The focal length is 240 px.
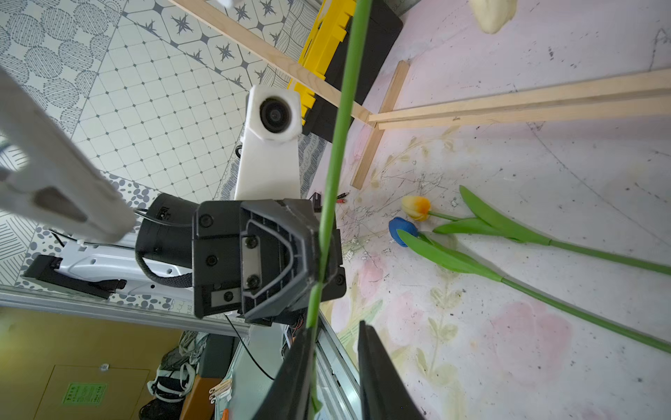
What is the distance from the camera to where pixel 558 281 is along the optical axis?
202 mm

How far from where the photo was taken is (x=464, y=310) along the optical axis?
0.257 m

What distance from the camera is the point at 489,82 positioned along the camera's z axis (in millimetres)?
325

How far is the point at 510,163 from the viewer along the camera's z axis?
26.7 centimetres

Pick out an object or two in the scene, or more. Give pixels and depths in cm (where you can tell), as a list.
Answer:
- yellow tulip [416, 207]: 32.5 cm
- blue tulip [400, 225]

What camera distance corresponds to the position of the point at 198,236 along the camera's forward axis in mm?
144

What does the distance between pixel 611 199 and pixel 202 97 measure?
809 millimetres

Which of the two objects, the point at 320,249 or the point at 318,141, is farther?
the point at 318,141

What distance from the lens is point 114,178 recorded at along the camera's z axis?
0.614 metres

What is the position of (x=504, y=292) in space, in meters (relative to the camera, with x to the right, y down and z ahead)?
(0.171, 0.080, 0.232)

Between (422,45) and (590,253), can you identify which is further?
(422,45)

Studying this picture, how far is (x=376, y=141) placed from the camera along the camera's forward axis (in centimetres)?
51.0

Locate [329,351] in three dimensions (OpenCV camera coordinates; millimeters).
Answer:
(-6, 247, 426)

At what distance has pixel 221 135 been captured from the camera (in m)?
0.699

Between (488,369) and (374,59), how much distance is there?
62.2cm

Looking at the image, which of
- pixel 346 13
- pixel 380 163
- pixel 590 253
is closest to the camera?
pixel 590 253

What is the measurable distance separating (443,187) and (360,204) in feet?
0.622

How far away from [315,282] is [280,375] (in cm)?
3.0
